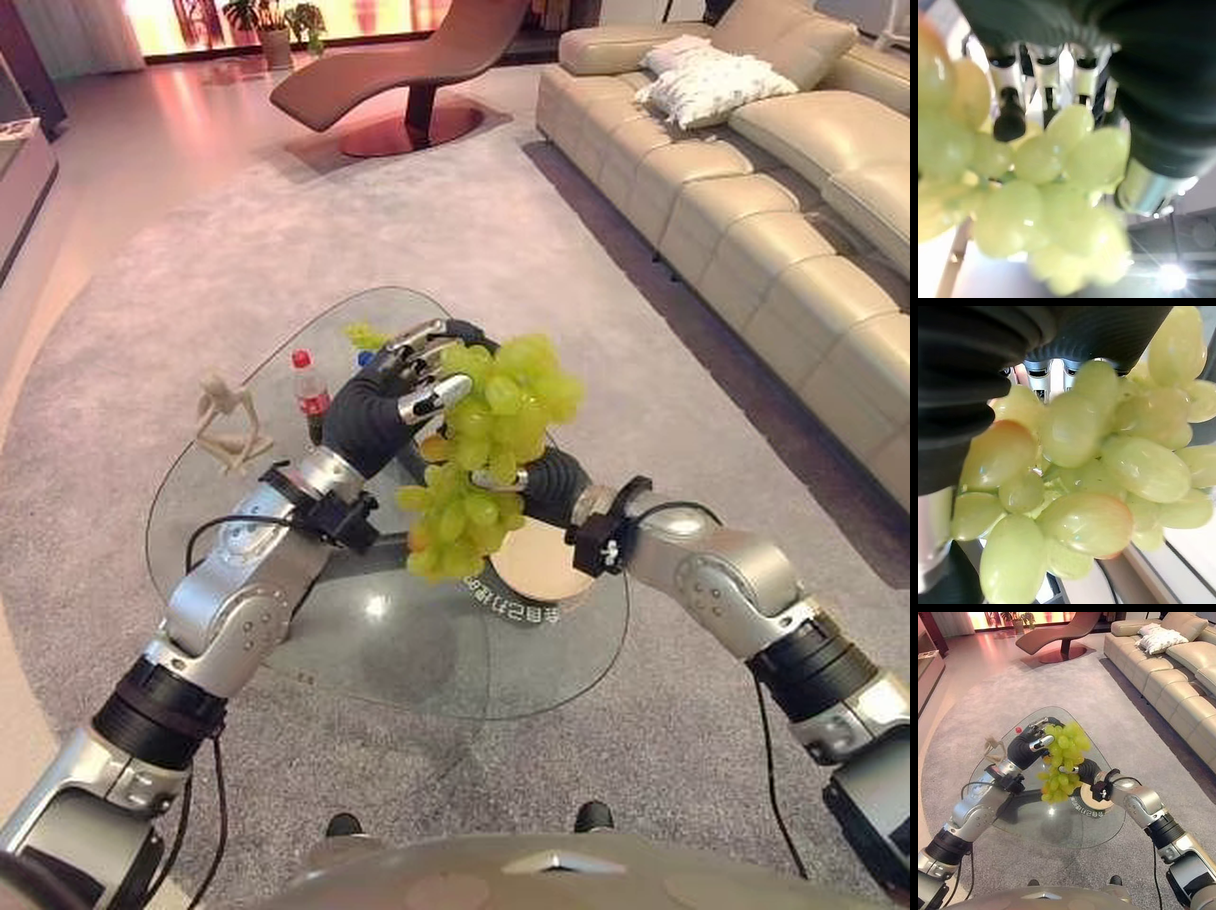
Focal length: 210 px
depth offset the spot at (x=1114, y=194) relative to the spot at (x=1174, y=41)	6.3 cm
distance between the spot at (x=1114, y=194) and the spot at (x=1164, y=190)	3.3 cm
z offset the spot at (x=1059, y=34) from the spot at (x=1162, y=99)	2.5 cm
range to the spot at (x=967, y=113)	10.9 cm
